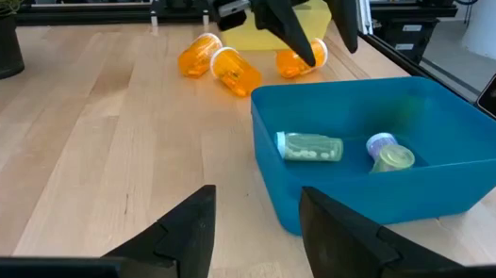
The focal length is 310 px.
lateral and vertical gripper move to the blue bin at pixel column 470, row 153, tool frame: 19.2cm to the right and 3.6cm down
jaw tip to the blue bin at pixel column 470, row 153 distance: 24.3cm
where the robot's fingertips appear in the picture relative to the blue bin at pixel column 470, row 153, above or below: below
